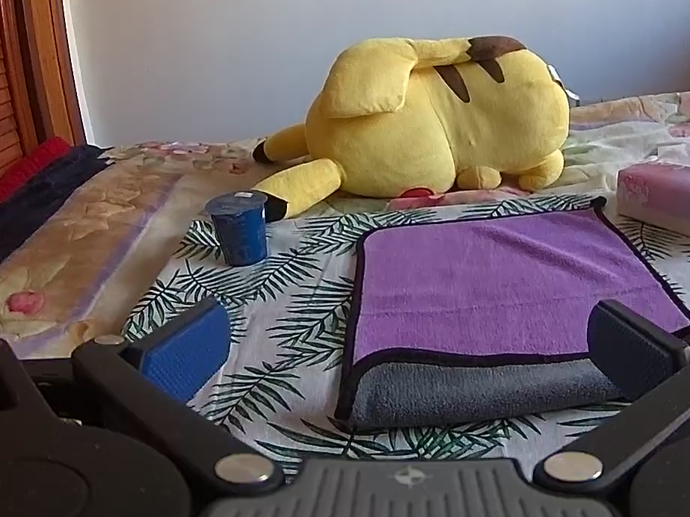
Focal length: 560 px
With x increasing to the right across the image, is the x-coordinate of the blue cup less than that of the yellow plush toy? Yes
If this photo were printed on thin paper, held up to a light and viewed from the back, on which side would the blue cup be: left or right? Right
Is the tissue pack's pixel column index in the image lower than the yellow plush toy's? No
If the robot must leave behind whichever item appears nearer the bottom of the photo, which of the yellow plush toy or the blue cup does it take? The yellow plush toy
To hide the part of the purple towel near (498,279), which half of the photo should you cover, the right or left? Right
